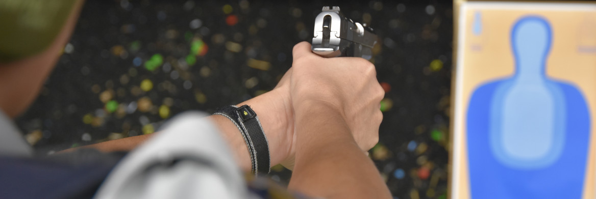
width of the semi-automatic pistol near x=341, y=35? -> About 3.7 centimetres across.
How long does the black wristband near x=255, y=137 measure from end to end? -> Estimated 6.5 centimetres.
